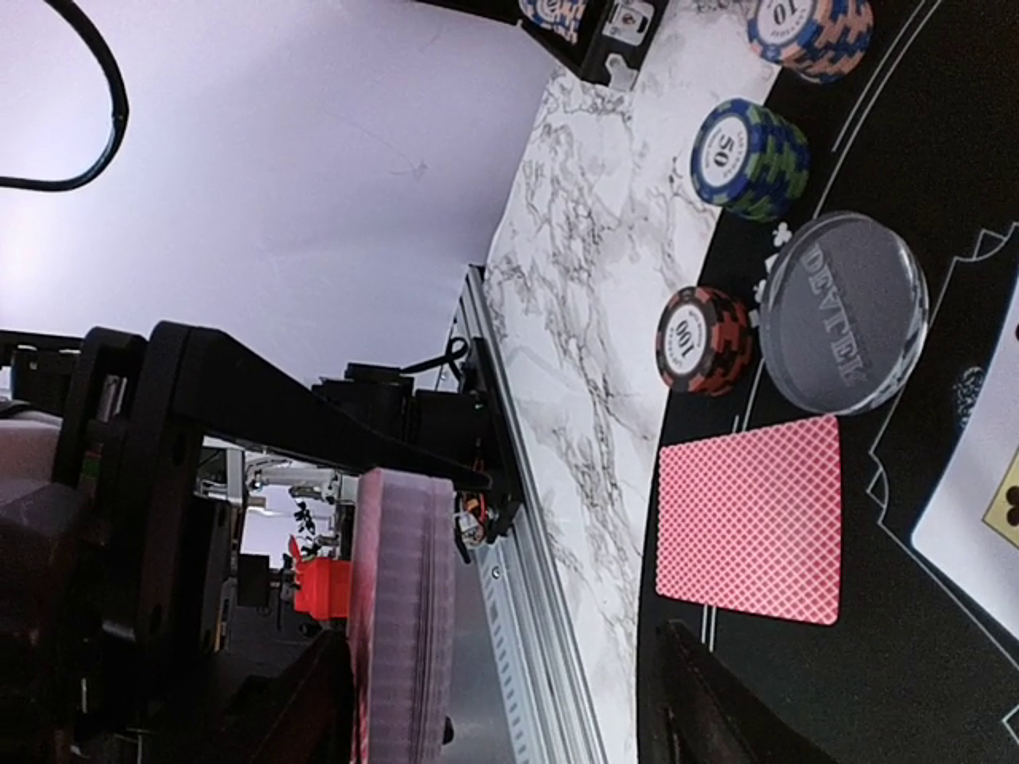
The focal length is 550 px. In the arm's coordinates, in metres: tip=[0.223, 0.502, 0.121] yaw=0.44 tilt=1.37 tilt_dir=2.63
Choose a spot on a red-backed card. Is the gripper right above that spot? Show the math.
Red-backed card: at (749, 500)
Going straight down, the gripper lands at: (502, 656)
Error right in the image ~ -0.034 m, ignoring height (the point only appears right of the landing spot because of the viewpoint)
Error up in the image ~ 0.043 m
Image right, in the arm's axes = (cos(yaw), sin(yaw)) = (cos(0.44), sin(0.44)) = (0.905, 0.426)
Image up, in the arm's axes = (-sin(yaw), cos(yaw)) = (-0.426, 0.905)
Move = error right * image right + error up * image up = -0.034 * (0.905, 0.426) + 0.043 * (-0.426, 0.905) = (-0.049, 0.024) m
Target = tip + move = (0.223, 0.502) + (-0.049, 0.024) = (0.174, 0.526) m
Distance to move = sqrt((-0.049)**2 + 0.024**2) = 0.055 m
Lined up (within 0.02 m)? 0.055 >= 0.02, so no
